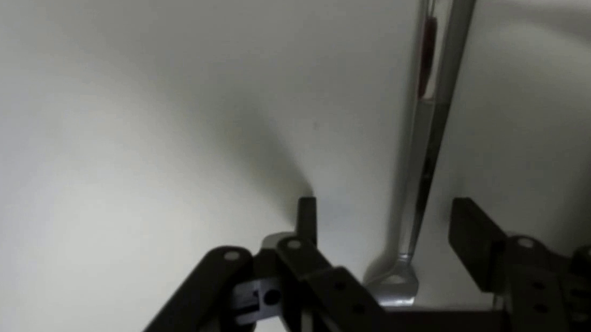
Question: What's the camera's distance to point <236, 136>, in centimetres?
Answer: The depth is 15.8cm.

Question: Measure how far point <250, 81> and the silver fork at <424, 141> are from each other. Use centimetres.
Answer: Around 7.4cm, point to point.

Question: Give me the range from the camera to the silver fork at <424, 141>. Use centimetres.
Answer: Estimated at 16.0cm.

Question: Where along the depth axis is point <55, 127>, counting from the camera, in centimetres?
Answer: 15.4cm or so.

Question: 40cm — is point <558, 129> closer than that to the camera? Yes or no?
Answer: yes

Question: Checking: how far is point <250, 81> from my camera right now, in centimetres?
Answer: Approximately 15.0cm.

